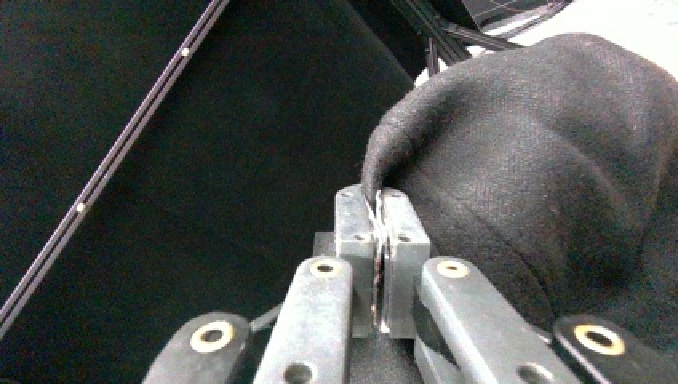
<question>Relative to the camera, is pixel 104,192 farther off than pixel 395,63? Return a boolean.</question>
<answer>False</answer>
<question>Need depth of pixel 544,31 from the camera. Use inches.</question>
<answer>55.2 in</answer>
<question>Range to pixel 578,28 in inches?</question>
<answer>50.6 in</answer>
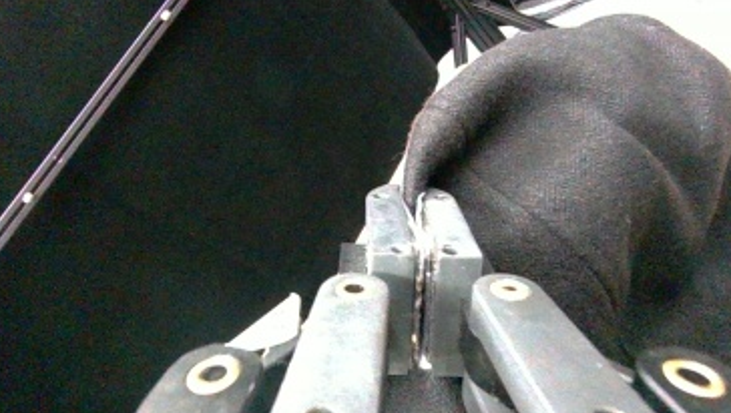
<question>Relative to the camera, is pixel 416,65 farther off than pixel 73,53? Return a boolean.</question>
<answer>True</answer>
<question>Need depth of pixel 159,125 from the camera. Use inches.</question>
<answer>44.3 in</answer>
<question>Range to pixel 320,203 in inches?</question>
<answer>56.5 in</answer>
